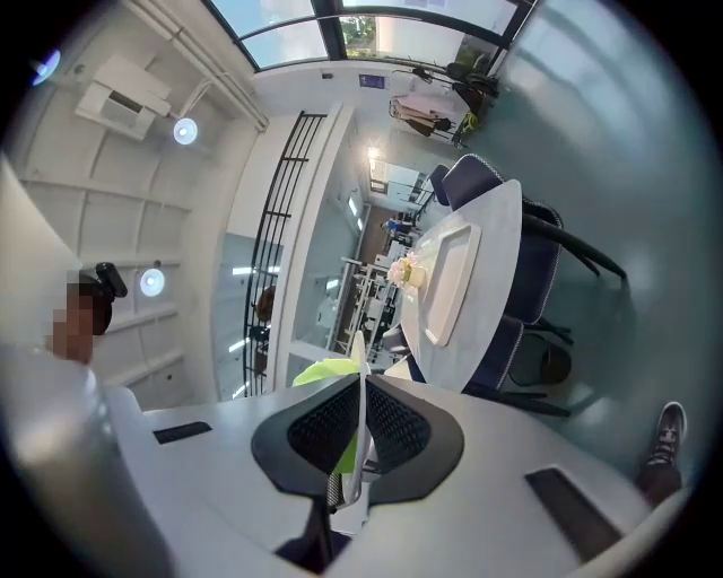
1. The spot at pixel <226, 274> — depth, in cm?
349.4 cm
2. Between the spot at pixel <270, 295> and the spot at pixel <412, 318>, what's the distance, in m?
3.507 m
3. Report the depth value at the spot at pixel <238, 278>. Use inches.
137.7 in
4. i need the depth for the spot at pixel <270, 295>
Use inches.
138.9 in
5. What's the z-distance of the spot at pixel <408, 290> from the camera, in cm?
124.0 cm
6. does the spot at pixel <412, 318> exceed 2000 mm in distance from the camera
no
